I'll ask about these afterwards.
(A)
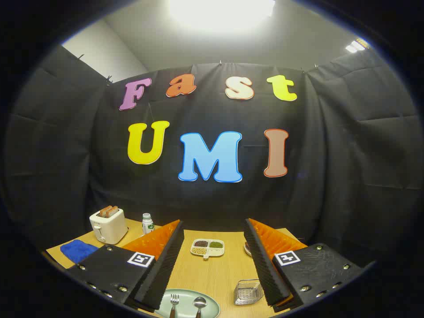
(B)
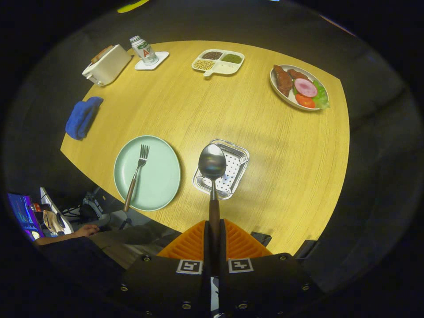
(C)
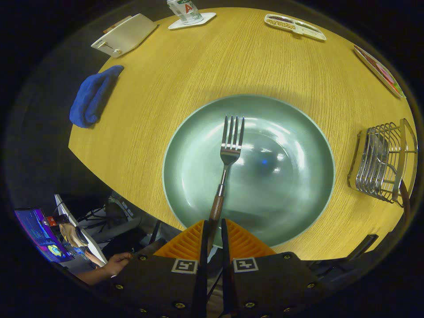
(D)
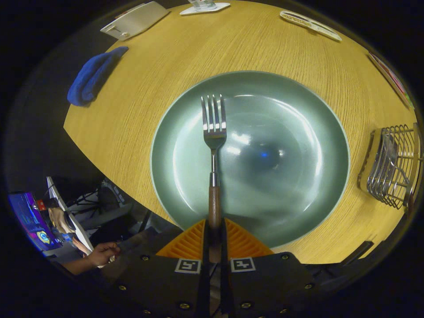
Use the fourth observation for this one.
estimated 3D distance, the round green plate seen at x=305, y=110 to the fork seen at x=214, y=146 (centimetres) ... 10.8
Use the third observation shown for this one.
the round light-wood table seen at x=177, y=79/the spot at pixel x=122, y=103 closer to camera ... round light-wood table seen at x=177, y=79
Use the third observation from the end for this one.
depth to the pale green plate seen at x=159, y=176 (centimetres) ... 34.6
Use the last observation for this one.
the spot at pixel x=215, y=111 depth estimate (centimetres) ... 14.8
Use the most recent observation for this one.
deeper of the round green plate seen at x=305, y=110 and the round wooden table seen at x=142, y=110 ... round wooden table
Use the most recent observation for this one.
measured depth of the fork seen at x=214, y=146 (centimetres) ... 14.8
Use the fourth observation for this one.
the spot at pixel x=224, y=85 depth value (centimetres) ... 13.5
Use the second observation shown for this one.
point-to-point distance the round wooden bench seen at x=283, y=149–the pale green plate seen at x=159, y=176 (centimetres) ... 31.5
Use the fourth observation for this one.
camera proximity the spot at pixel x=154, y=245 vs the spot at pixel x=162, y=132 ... spot at pixel x=162, y=132
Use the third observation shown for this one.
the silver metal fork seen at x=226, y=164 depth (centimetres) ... 17.6
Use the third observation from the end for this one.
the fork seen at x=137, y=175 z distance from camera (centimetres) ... 35.5
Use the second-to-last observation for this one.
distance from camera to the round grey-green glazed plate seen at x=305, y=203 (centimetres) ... 14.3
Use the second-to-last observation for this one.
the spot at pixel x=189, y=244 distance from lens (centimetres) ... 9.3
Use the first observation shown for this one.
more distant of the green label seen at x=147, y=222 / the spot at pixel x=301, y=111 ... spot at pixel x=301, y=111
